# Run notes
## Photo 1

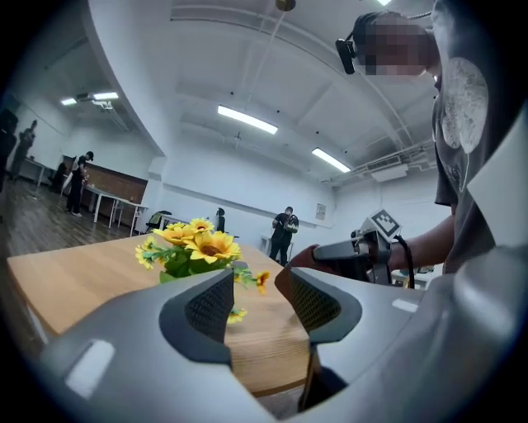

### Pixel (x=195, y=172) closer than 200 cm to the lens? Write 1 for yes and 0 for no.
0

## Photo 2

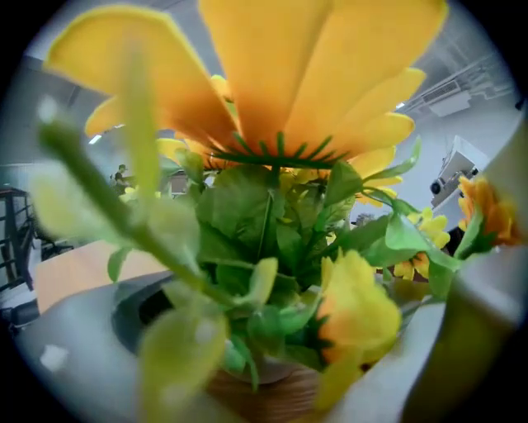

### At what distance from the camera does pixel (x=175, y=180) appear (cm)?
325

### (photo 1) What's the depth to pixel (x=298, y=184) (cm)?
388

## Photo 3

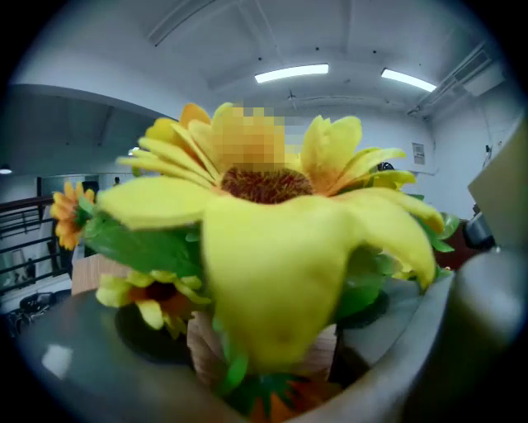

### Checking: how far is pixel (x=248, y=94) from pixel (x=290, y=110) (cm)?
111

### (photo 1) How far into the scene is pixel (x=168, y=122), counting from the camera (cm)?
203

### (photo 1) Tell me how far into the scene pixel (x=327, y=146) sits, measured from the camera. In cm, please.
281

